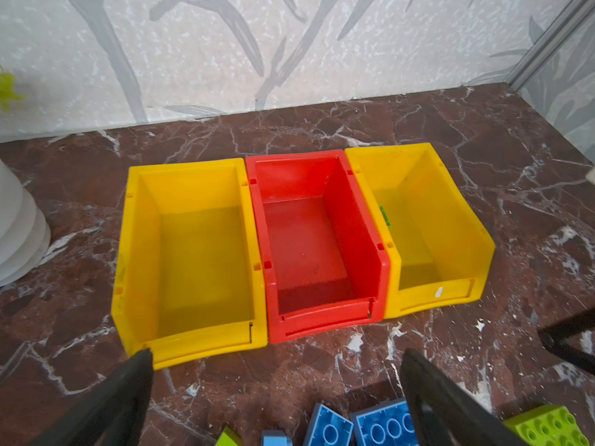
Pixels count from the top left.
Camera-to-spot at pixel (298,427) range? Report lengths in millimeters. about 237 mm
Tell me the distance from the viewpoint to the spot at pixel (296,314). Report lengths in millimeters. about 241 mm
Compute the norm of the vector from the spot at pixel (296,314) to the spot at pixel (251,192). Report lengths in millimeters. about 121 mm
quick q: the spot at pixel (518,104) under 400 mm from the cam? no
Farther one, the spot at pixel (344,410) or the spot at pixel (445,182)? the spot at pixel (445,182)
